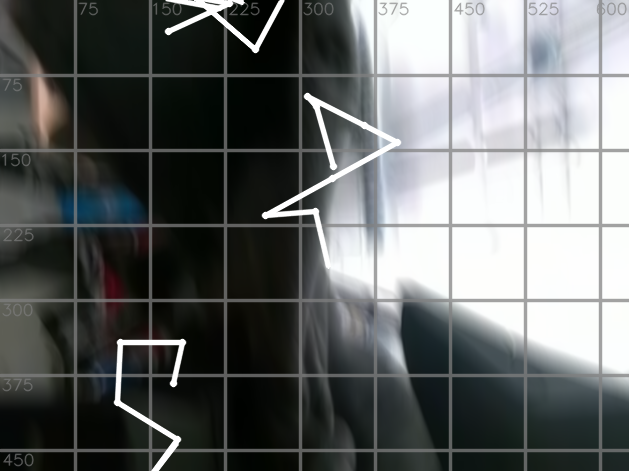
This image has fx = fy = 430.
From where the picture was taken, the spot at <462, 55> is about 3.29 metres away.
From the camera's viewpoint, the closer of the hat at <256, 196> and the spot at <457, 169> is the hat at <256, 196>.
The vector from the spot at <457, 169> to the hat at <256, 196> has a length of 3.48 metres.
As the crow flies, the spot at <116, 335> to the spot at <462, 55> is 3.57 metres.
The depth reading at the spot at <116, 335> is 0.28 metres.
